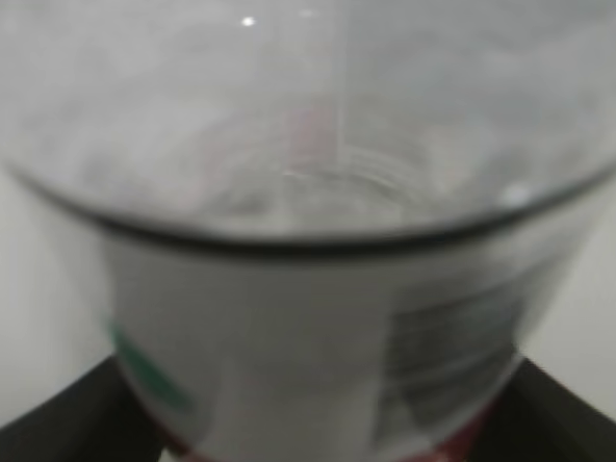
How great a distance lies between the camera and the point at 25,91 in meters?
0.258

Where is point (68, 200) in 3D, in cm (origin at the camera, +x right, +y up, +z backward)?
(-9.5, 1.2, -20.4)

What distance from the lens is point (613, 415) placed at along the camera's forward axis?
0.139 metres

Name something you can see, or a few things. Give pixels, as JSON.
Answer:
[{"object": "bottle", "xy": [311, 288]}]

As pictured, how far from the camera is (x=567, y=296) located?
0.165m

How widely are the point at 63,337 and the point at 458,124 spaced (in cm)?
18.6

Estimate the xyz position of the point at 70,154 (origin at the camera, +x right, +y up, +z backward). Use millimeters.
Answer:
(-104, 34, -225)

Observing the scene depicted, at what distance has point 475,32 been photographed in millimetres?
286

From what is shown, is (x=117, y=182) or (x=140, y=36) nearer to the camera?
(x=117, y=182)

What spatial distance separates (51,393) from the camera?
0.150m

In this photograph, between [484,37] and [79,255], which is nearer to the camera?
[79,255]

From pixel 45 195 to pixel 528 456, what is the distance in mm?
193

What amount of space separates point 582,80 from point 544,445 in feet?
0.733

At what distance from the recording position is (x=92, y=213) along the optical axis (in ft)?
0.657

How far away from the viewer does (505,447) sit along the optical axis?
9.4cm

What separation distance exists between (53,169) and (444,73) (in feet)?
0.639

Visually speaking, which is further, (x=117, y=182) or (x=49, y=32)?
(x=49, y=32)

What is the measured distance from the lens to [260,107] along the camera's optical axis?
0.254m
